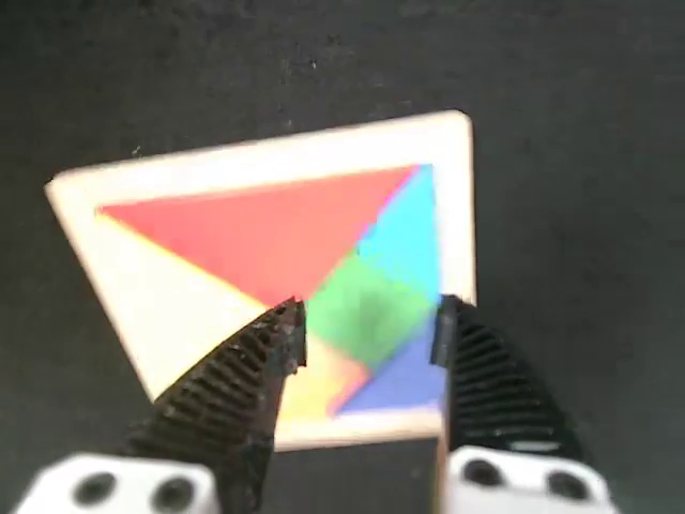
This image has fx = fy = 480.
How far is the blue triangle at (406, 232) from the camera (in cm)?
16.0
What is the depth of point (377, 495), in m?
0.225
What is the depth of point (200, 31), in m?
0.134
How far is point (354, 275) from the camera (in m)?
0.170
